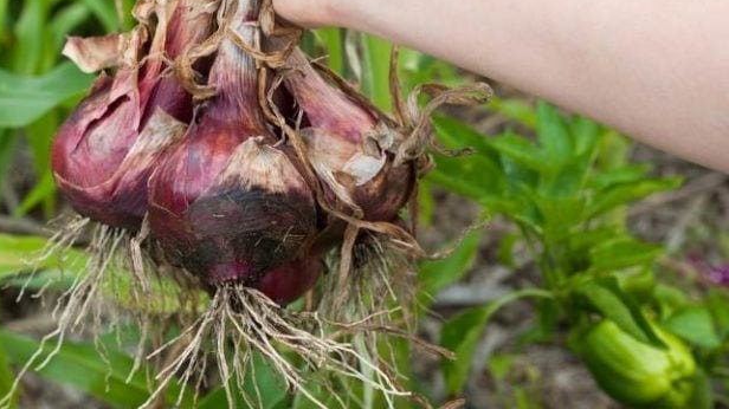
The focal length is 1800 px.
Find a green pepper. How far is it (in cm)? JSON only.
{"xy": [642, 368], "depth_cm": 107.5}
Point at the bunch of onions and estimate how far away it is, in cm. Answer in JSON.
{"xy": [234, 168], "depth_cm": 80.5}
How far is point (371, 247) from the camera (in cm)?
89.0
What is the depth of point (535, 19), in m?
0.768
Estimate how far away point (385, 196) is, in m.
0.847
